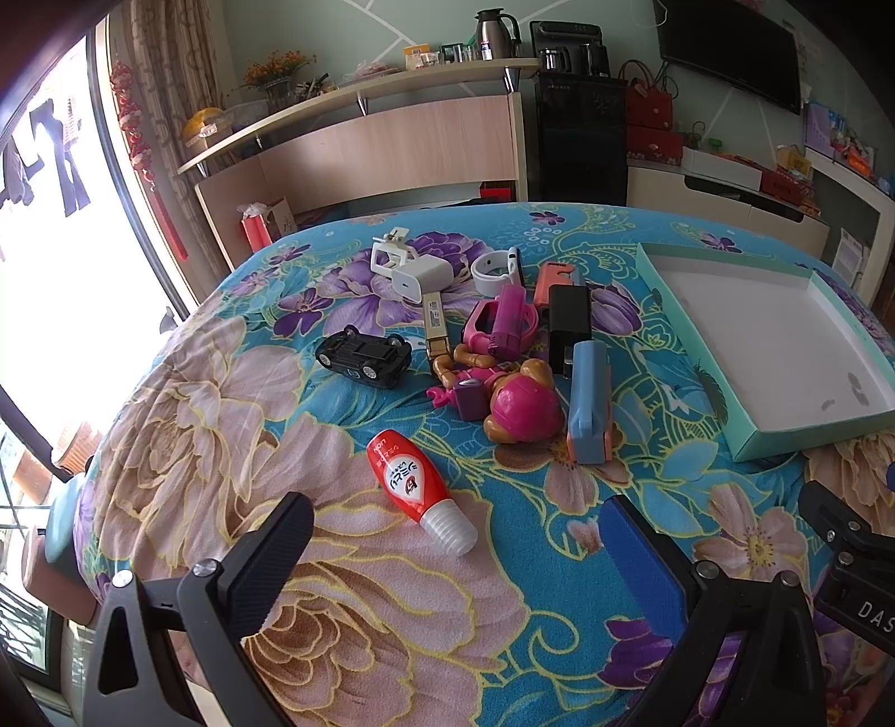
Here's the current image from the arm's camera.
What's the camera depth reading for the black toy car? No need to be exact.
The distance from the camera to the black toy car comes out to 0.21 metres.
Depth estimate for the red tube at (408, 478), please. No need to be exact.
Relative to the camera, the red tube at (408, 478) sits at a depth of 0.16 metres.
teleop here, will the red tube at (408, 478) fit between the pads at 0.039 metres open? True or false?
true
